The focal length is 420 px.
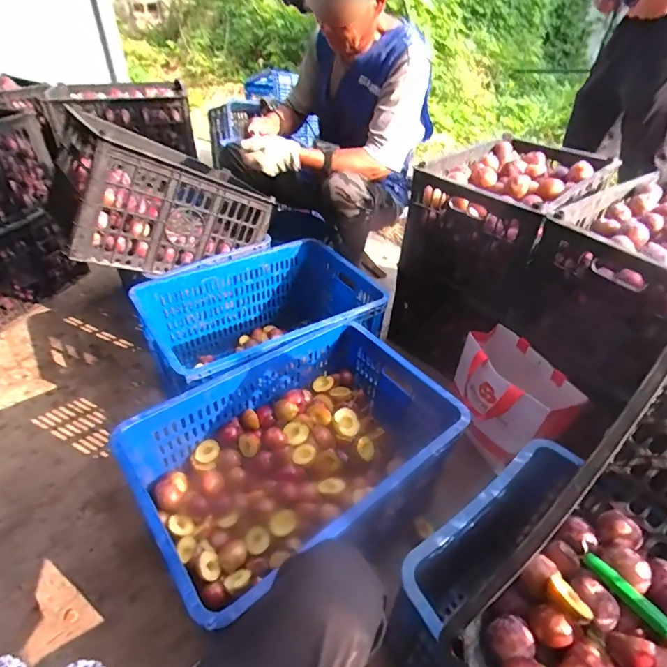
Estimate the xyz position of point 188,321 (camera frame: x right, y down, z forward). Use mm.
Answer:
(-404, -34, 1159)

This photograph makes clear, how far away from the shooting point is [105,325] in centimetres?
141.4

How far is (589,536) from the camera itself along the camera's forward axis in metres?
0.604

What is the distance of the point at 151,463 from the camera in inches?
30.75

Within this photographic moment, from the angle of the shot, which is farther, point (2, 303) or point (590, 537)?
point (2, 303)

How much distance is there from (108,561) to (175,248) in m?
0.724

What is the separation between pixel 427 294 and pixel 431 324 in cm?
8.7

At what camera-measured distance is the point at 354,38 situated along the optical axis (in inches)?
42.59

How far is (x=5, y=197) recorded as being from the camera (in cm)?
120.0

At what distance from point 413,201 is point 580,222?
387mm

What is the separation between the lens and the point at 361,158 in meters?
1.115

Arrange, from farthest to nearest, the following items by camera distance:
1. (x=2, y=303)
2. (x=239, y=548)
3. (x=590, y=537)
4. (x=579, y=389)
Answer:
(x=2, y=303) > (x=579, y=389) > (x=239, y=548) > (x=590, y=537)

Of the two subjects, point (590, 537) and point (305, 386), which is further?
point (305, 386)

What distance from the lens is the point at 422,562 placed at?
568 millimetres

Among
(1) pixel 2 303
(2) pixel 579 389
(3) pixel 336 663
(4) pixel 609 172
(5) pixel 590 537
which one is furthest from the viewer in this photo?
(1) pixel 2 303

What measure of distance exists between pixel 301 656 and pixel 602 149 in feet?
6.181

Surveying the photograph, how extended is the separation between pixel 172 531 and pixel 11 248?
3.430ft

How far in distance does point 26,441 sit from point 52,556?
1.050 feet

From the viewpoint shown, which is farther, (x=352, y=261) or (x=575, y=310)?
(x=352, y=261)

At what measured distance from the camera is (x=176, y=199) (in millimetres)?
1014

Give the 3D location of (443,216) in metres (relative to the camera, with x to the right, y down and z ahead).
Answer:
(0.275, -0.293, 1.046)

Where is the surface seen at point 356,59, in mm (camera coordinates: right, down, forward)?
(60, -726, 1107)

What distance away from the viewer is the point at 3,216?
46.46 inches
